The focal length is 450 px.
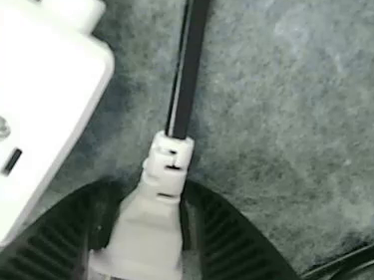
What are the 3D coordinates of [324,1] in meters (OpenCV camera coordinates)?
(0.031, -0.031, 0.102)

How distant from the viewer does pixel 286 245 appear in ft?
0.41

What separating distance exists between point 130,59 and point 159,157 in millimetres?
24

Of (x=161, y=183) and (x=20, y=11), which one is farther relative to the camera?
(x=161, y=183)

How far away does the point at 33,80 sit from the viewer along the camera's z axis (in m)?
0.09

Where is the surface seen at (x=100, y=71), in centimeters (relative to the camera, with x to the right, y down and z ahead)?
(-1.7, -1.3, 8.7)

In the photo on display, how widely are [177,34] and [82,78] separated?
27 mm

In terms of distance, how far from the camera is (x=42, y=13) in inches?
3.33

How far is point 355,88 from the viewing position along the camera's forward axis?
0.360ft

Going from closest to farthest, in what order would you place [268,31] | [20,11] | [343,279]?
1. [20,11]
2. [268,31]
3. [343,279]

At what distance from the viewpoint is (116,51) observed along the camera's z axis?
103mm

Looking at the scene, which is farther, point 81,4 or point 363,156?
point 363,156

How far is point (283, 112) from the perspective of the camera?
0.11 metres

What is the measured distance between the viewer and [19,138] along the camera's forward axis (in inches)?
3.49

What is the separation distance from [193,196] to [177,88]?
0.03 meters

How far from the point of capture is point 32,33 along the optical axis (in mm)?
84

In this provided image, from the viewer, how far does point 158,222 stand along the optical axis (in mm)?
109

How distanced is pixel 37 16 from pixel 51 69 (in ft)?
0.03

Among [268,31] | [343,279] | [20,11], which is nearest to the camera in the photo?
[20,11]

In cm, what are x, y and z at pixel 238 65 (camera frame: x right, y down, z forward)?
(1.2, -1.8, 10.6)

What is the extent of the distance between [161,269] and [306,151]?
4.7 centimetres

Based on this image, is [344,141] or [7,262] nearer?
[7,262]

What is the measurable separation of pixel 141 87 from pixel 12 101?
31 mm
